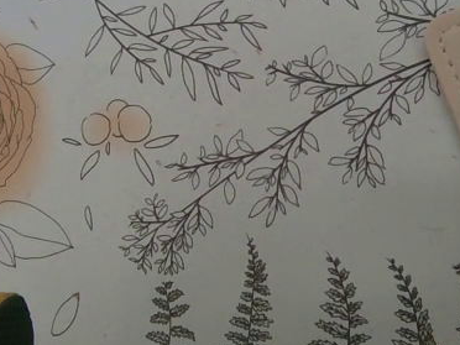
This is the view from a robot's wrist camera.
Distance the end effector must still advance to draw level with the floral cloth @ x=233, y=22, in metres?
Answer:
0.044 metres.
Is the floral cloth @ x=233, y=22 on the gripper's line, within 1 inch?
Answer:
No.
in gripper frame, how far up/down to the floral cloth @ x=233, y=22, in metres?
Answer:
Up: 0.046 metres.
